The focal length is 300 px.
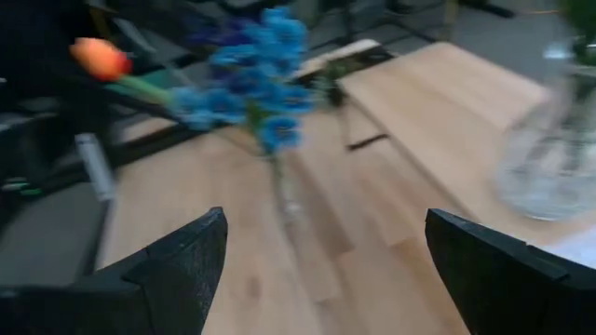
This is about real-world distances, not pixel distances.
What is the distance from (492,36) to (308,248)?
2767mm

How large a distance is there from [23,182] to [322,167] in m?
0.71

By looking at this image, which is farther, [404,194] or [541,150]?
[404,194]

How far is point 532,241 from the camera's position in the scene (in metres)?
0.24

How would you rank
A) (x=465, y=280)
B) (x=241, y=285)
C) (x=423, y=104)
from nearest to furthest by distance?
1. (x=465, y=280)
2. (x=423, y=104)
3. (x=241, y=285)

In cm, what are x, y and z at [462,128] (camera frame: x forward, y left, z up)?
(34.1, -18.0, 4.4)

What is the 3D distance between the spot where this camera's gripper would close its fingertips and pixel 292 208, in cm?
40.4

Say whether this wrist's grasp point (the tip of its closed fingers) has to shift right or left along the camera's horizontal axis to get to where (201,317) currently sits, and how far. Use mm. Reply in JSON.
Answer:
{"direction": "left", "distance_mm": 39}

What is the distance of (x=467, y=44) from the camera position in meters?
2.43

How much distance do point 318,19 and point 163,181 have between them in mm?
3238

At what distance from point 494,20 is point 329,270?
3.11 meters

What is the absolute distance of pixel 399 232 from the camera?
0.43 metres

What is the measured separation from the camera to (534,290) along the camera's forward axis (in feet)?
0.21

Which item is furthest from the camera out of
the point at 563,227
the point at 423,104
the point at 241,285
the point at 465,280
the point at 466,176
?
the point at 241,285

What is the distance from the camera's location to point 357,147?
58.5 cm

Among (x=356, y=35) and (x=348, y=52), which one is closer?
(x=348, y=52)

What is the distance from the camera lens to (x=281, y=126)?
0.853 feet

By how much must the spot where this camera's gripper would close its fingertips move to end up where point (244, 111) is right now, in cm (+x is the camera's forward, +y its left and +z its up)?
(16.1, 6.4, 6.9)

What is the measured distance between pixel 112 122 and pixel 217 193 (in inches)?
14.22

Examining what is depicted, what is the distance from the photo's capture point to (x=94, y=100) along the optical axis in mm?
667

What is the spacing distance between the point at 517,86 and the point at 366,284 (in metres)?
0.32

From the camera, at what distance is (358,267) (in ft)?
1.34

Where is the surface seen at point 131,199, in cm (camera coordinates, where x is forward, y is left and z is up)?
(62.3, 35.7, -6.6)

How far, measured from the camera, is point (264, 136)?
26.1 centimetres

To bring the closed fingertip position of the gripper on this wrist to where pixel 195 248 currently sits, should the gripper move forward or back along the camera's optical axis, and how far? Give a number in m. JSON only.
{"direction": "back", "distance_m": 0.031}

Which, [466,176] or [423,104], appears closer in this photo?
[466,176]

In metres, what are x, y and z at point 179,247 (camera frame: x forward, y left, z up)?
(0.073, 0.030, -0.019)
